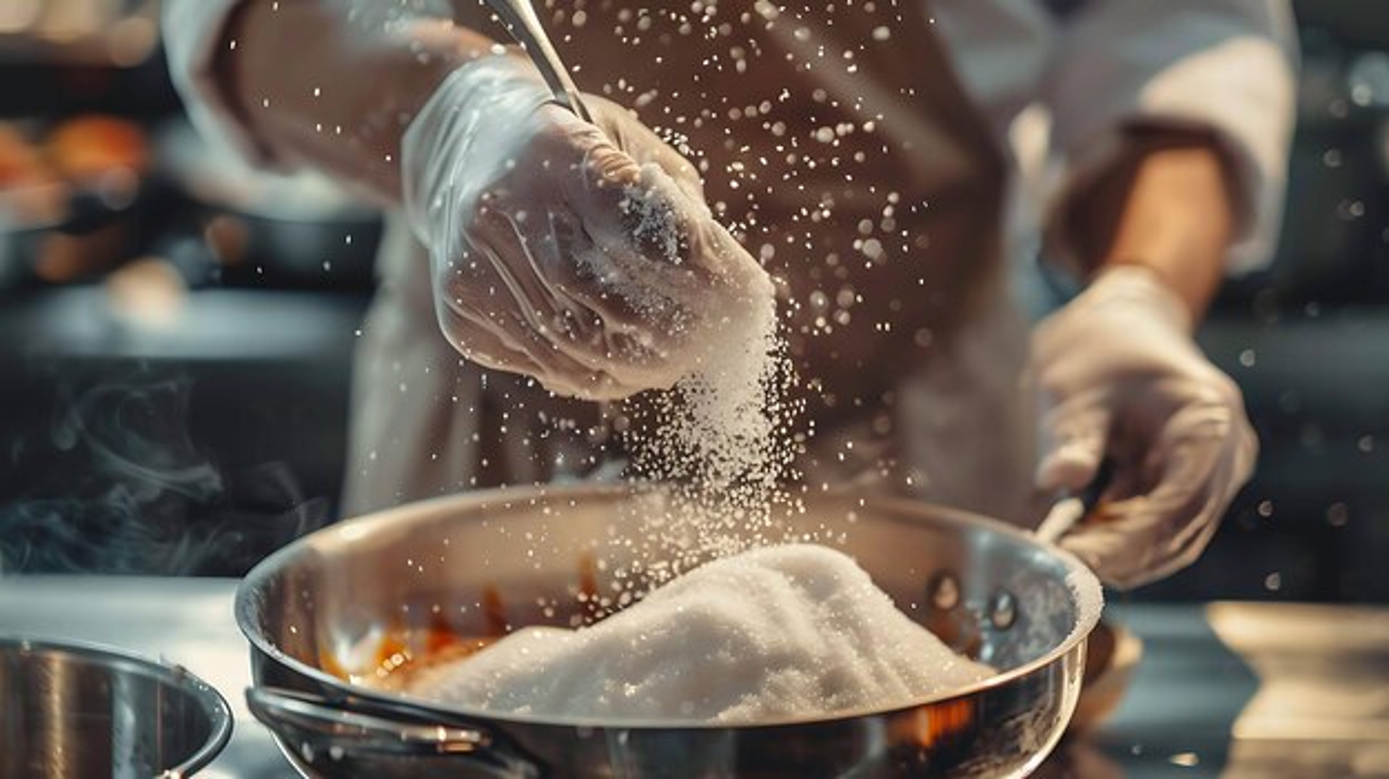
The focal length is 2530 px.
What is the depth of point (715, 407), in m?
0.873
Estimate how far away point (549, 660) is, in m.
0.817
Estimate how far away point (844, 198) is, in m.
1.045
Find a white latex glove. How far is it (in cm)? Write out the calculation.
Pixel: (566, 238)
Opposite edges: (424, 109), (700, 353)
Size in pixels = √((700 - 424)² + (353 - 109)²) = 368 px
Physical size ≈ 11.5 cm
Distance = focal length × physical size / size in pixels = 2530 × 11.5 / 368 = 79.1 cm
